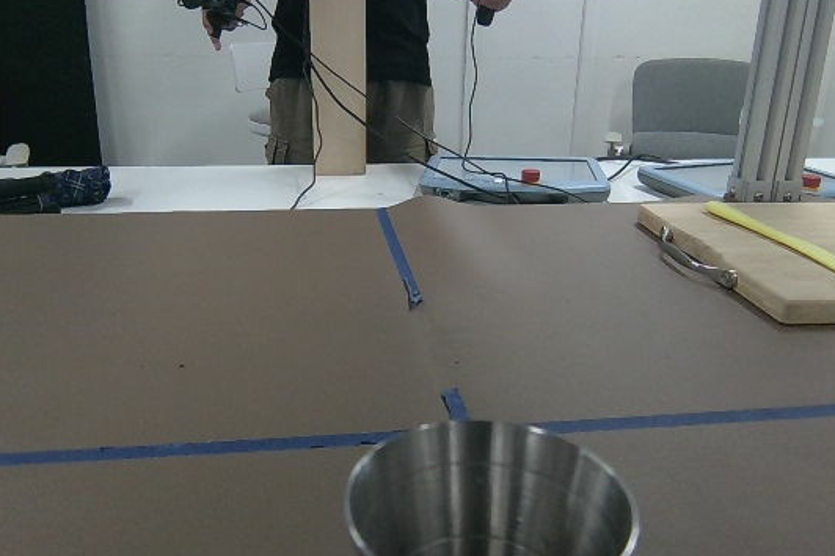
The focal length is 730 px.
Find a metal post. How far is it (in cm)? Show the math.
Pixel: (798, 36)
Endpoints: (756, 33), (828, 46)
Apparent span = sqrt((828 - 756)^2 + (46 - 33)^2) = 73 px
True span ≈ 7.1 cm
Distance from the camera = focal length * true span / apparent span = 730 * 7.1 / 73 = 71.0 cm
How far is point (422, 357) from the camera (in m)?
0.426
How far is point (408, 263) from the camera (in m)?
0.577
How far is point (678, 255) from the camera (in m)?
0.567
